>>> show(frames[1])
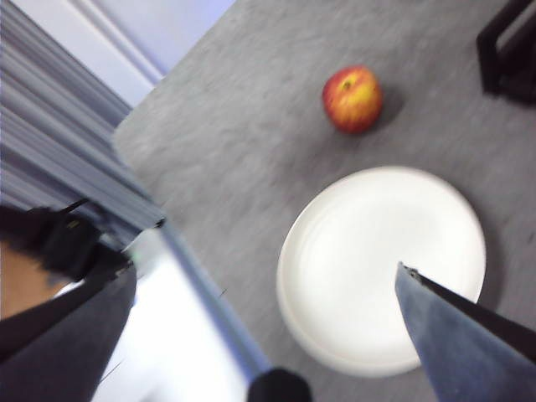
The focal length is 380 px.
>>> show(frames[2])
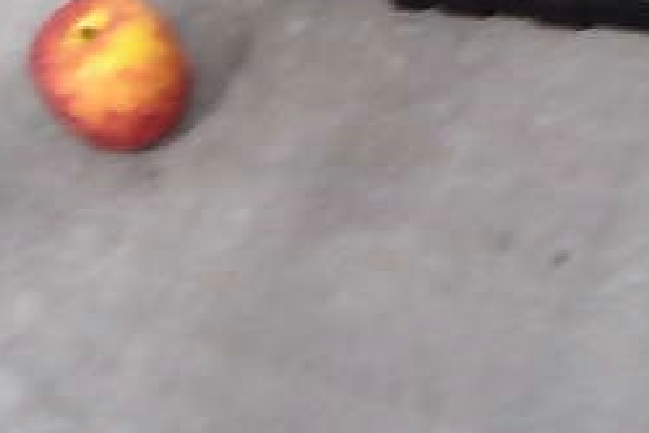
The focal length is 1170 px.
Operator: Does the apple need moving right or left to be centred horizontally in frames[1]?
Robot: left
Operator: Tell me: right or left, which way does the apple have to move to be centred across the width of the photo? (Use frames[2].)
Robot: right
